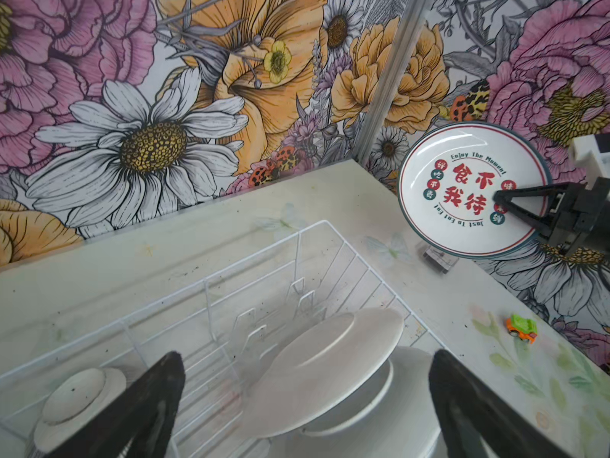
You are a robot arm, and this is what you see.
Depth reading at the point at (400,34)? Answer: approximately 59.3 centimetres
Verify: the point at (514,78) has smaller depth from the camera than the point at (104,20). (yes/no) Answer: no
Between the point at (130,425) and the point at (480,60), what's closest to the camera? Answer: the point at (130,425)
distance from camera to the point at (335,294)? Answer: approximately 46.1 centimetres
